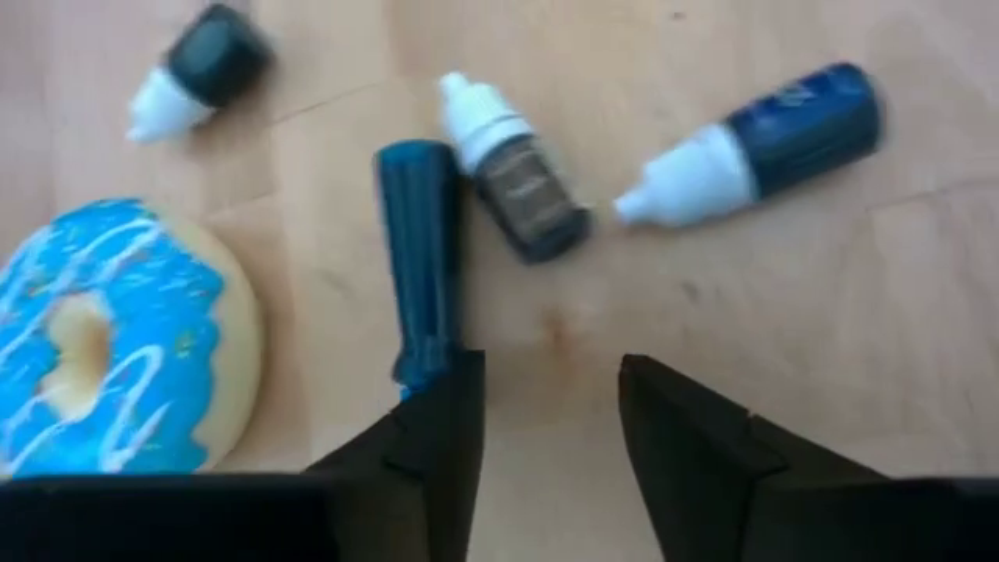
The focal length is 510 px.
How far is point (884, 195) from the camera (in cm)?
10.4
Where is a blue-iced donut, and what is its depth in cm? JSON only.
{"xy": [130, 322], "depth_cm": 12.3}
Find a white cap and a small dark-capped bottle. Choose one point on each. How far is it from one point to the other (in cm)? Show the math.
White cap: at (484, 122), depth ≈ 12.0 cm
Small dark-capped bottle: at (539, 216), depth ≈ 11.5 cm
Offset across the image ≈ 2.6 cm
Depth offset = 12.0 − 11.5 = 0.5 cm
Total distance = √(offset across the image² + depth offset²) = √(2.6² + 0.5²) = 2.6 cm
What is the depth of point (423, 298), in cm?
11.6
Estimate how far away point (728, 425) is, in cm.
7.0
